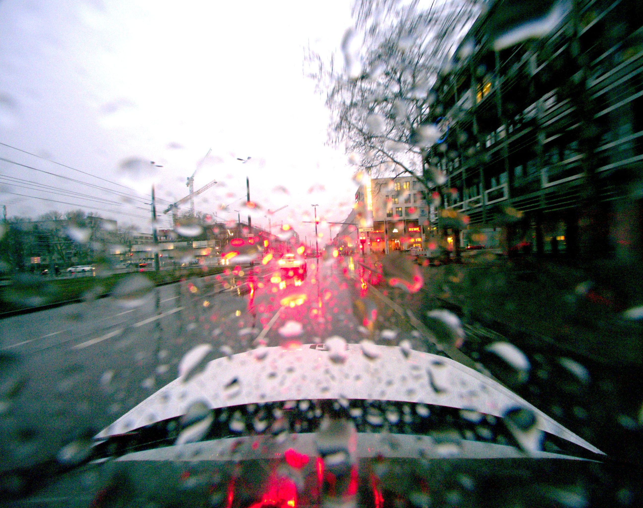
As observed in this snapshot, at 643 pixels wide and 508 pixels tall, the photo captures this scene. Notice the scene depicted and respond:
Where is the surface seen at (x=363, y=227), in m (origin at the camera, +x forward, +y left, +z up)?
(32.86, -5.16, 3.41)

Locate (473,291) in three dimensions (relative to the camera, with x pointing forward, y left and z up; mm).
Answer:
(7878, -4830, -1264)

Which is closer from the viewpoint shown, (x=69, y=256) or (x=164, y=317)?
(x=164, y=317)

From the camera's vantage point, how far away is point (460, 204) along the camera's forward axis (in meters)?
22.5

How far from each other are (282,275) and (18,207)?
12897mm

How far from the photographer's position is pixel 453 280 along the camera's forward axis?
10.4 m

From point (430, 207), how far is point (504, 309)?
25615 millimetres

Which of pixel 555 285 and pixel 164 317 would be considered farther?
pixel 555 285

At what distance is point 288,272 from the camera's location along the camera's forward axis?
18.4m

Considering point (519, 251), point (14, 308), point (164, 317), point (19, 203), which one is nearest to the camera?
point (164, 317)

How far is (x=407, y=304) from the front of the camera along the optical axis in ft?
22.4

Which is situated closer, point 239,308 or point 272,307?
point 272,307

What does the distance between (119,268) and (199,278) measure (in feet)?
179

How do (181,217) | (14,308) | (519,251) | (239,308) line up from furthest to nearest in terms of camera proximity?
(239,308), (519,251), (181,217), (14,308)

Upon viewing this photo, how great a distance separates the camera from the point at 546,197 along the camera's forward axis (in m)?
13.9

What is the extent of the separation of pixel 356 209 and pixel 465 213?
14.1 meters

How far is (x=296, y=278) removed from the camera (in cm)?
1847

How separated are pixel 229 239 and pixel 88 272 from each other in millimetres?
41790

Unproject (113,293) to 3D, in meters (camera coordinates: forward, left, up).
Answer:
(10.37, 9.13, -1.75)

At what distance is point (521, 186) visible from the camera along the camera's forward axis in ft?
55.2

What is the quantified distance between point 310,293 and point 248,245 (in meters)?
17.7

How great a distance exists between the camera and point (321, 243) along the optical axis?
62534mm

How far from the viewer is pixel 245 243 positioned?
3271 cm
